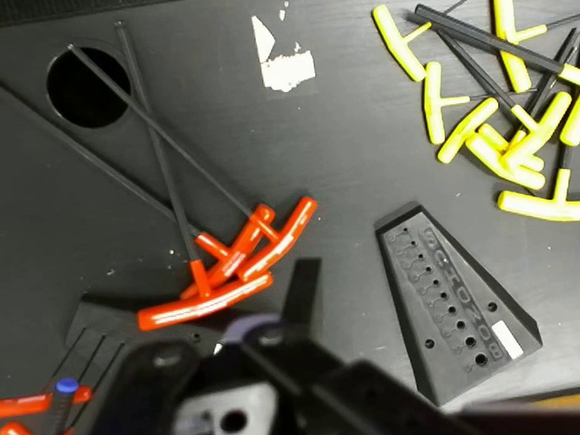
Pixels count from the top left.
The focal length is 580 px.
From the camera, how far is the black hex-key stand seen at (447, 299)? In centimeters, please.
59.1 centimeters.
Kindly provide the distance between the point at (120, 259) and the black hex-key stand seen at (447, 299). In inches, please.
13.2 inches.
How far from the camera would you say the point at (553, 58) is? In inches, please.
21.9 inches.
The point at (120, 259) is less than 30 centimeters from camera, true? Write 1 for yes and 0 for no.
0
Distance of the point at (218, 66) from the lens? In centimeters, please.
56.1 centimeters.
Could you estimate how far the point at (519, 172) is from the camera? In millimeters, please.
565 millimeters.
